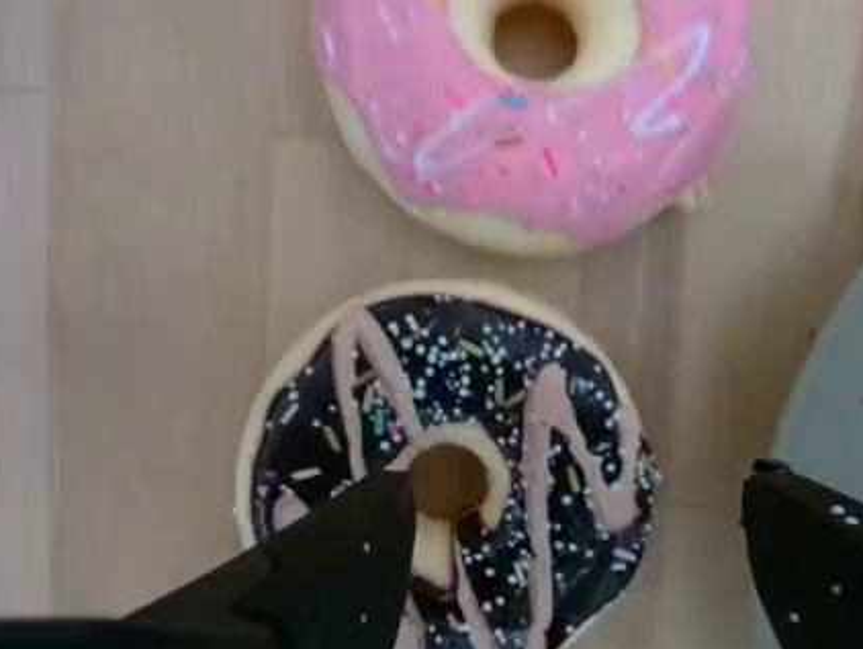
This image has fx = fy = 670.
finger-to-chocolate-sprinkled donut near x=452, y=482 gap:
0.03 m
